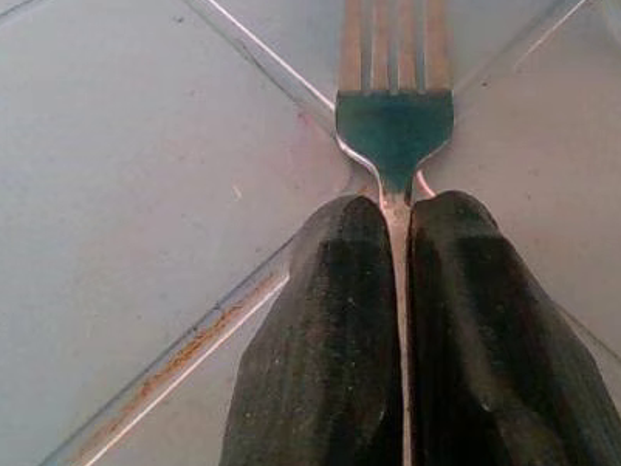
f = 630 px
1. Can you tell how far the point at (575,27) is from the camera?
about 13.0 cm
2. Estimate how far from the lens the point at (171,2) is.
about 15.2 cm
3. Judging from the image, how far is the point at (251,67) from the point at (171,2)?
about 3.4 cm
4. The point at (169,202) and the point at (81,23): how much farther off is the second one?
about 3.4 cm
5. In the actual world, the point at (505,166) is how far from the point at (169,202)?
about 6.3 cm
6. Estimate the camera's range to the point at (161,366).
about 10.2 cm
